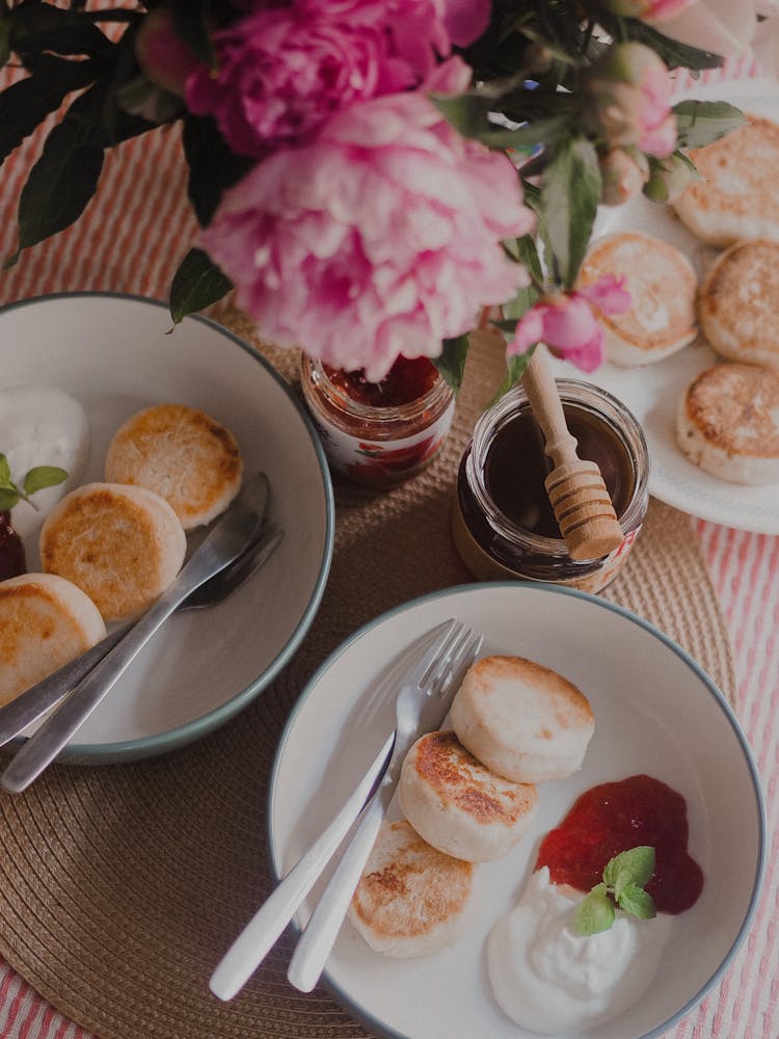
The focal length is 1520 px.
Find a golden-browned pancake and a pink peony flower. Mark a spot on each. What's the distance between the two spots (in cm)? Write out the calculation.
Golden-browned pancake: pixel (114, 545), depth ≈ 72.5 cm
Pink peony flower: pixel (373, 236), depth ≈ 46.7 cm
Gap in the image plane ≈ 16.0 cm
Depth gap = 72.5 − 46.7 = 25.8 cm
Straight-line distance = √(gap in the image plane² + depth gap²) = √(16.0² + 25.8²) = 30.4 cm
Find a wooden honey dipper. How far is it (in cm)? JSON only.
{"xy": [570, 472], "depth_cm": 65.9}
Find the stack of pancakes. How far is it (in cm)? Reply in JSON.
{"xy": [467, 801], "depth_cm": 69.1}
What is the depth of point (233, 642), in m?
0.748
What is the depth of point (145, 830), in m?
0.739
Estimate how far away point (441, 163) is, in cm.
46.8
